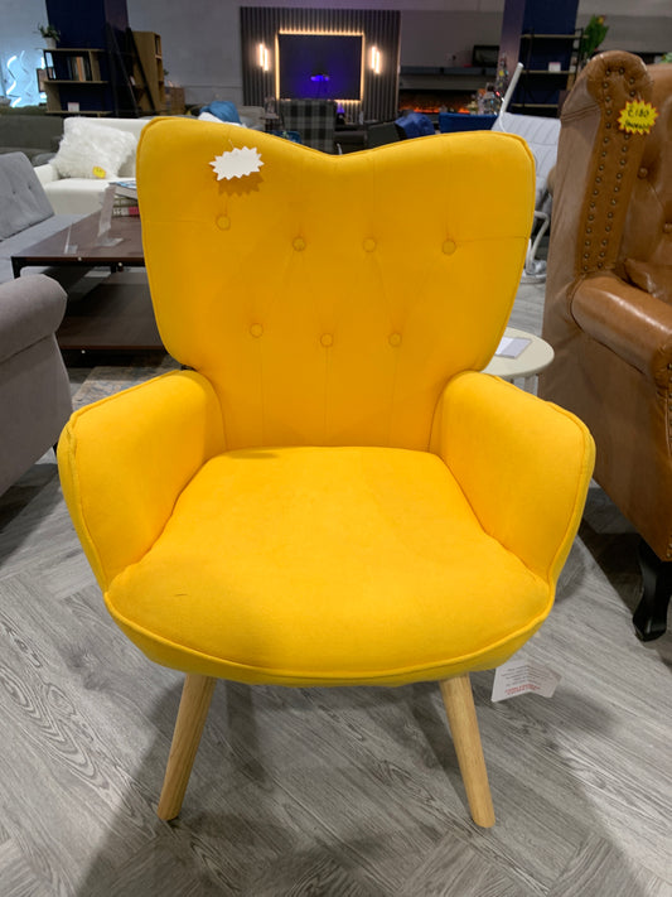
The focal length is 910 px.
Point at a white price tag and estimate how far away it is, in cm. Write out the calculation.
Position in the image: (523, 680)
Edges: (493, 683), (560, 678)
Size in the image = sqrt((560 - 493)^2 + (683 - 678)^2) = 67 px
Real size ≈ 9.9 cm
Depth = focal length * real size / size in the image = 910 * 9.9 / 67 = 134.5 cm
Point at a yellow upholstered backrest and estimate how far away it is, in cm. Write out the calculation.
Position in the image: (330, 274)
Edges: (149, 274), (520, 274)
Size in the image = 520 - 149 = 371 px
Real size ≈ 57.1 cm
Depth = focal length * real size / size in the image = 910 * 57.1 / 371 = 140.1 cm
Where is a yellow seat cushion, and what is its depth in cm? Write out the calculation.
Position in the image: (325, 572)
Edges: (117, 575), (552, 591)
Size in the image = sqrt((552 - 117)^2 + (591 - 575)^2) = 435 px
Real size ≈ 54.6 cm
Depth = focal length * real size / size in the image = 910 * 54.6 / 435 = 114.2 cm
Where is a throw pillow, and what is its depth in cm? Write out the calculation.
Position in the image: (92, 150)
Edges: (56, 154), (136, 145)
Size in the image = sqrt((136 - 56)^2 + (154 - 145)^2) = 81 px
Real size ≈ 43.1 cm
Depth = focal length * real size / size in the image = 910 * 43.1 / 81 = 484.2 cm
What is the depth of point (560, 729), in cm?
147.6
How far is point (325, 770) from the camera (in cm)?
140.5
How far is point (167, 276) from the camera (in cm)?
136.5
